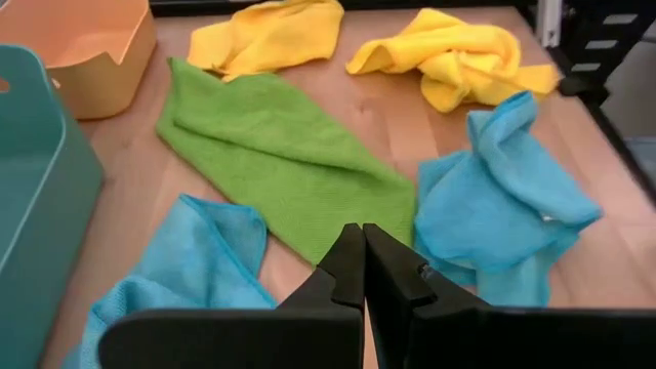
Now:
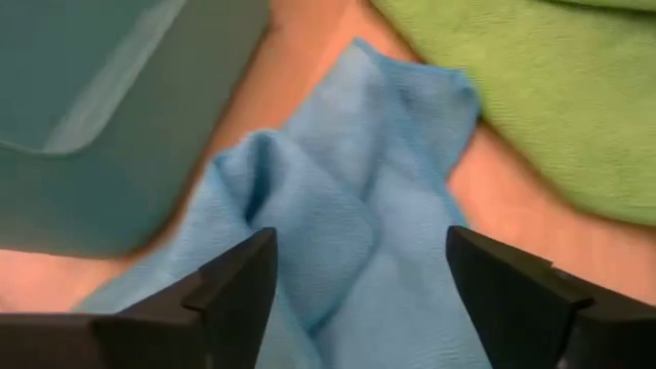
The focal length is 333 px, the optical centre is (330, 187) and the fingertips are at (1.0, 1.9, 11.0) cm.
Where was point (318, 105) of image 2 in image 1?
[162, 248]
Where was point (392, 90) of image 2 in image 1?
[211, 227]
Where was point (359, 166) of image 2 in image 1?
[200, 282]
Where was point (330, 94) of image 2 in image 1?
[170, 240]
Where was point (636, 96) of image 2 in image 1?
[341, 209]
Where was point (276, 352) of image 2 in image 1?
out of view
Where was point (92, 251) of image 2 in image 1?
out of view
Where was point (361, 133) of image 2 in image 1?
[197, 260]
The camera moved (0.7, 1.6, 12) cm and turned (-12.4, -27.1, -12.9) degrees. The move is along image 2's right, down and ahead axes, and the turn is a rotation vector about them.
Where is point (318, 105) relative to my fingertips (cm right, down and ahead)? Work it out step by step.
Same point in image 1: (162, 248)
Lens distortion: small
Without the rotation = (162, 248) rotated by (12.4, 27.1, 12.9) degrees = (331, 154)
Parallax in y = 154 - 105 = 49 px
Pixels from centre = 154 - 187 = -33 px
Depth = (focal length × move down - pixels from centre × move ahead) / parallax = (333 × 1.6 - (-33) × 12) / 49 = (532.8 - (-396)) / 49 = 928.8 / 49 = 19.0 cm
Right of the camera = (x - centre x) × depth / focal length = (318 - 330) × 19.0 / 333 = -0.7 cm
Down from the camera = (y - centre y) × depth / focal length = (105 - 187) × 19.0 / 333 = -4.7 cm
From the fingertips = (right, down, depth) - fingertips = (-0.7, -4.7, 19.0) - (1.0, 1.9, 11.0) = (-1.7, -6.6, 8.0) cm
Between the fingers? no
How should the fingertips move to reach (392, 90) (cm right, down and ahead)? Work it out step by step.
Same point in image 1: (211, 227)
Lens distortion: small
Without the rotation = (211, 227) rotated by (12.4, 27.1, 12.9) degrees = (375, 145)
Parallax in y = 145 - 90 = 55 px
Pixels from centre = 145 - 187 = -42 px
Depth = (focal length × move down - pixels from centre × move ahead) / parallax = (333 × 1.6 - (-42) × 12) / 55 = (532.8 - (-504)) / 55 = 1036.8 / 55 = 18.9 cm
Right of the camera = (x - centre x) × depth / focal length = (392 - 330) × 18.9 / 333 = 3.5 cm
Down from the camera = (y - centre y) × depth / focal length = (90 - 187) × 18.9 / 333 = -5.5 cm
From the fingertips = (right, down, depth) - fingertips = (3.5, -5.5, 18.9) - (1.0, 1.9, 11.0) = (2.5, -7.4, 7.9) cm
Between the fingers? no
